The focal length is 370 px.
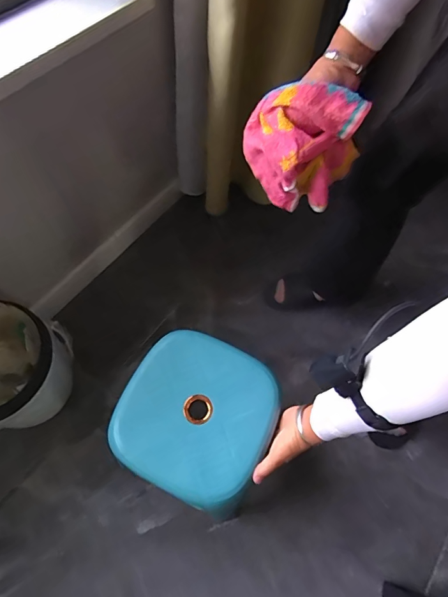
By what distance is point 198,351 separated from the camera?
0.674 metres

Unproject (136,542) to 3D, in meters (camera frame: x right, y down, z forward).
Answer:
(-0.180, 0.503, 0.766)

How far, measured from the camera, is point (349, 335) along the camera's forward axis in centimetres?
96.0

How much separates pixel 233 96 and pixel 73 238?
489mm

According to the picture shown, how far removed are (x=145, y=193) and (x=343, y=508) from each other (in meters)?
0.941

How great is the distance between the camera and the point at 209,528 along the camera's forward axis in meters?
0.782

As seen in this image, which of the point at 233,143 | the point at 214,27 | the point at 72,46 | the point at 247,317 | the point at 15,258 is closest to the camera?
the point at 72,46

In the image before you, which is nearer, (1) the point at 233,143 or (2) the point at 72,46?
(2) the point at 72,46

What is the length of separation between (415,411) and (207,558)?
605 mm

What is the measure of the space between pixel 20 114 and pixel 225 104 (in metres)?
0.394

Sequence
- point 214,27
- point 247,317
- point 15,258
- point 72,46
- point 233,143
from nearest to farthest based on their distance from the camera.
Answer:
point 72,46 < point 214,27 < point 15,258 < point 233,143 < point 247,317

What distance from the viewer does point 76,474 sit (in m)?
0.832

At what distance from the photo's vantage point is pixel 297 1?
2.227 feet

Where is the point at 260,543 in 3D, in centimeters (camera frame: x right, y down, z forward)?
(7.4, 50.7, 76.8)

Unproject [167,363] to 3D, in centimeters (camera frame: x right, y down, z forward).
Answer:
(-10.0, 11.4, 65.7)

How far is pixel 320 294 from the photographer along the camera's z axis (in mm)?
990

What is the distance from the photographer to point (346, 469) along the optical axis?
2.921 ft

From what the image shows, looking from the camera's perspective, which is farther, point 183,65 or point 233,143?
point 233,143

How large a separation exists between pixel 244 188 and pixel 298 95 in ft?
2.405

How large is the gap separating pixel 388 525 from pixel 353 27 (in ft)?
3.047

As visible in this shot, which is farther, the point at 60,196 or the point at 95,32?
the point at 60,196

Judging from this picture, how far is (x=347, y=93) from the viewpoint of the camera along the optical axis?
473 millimetres

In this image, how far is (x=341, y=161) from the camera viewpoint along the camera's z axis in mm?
551
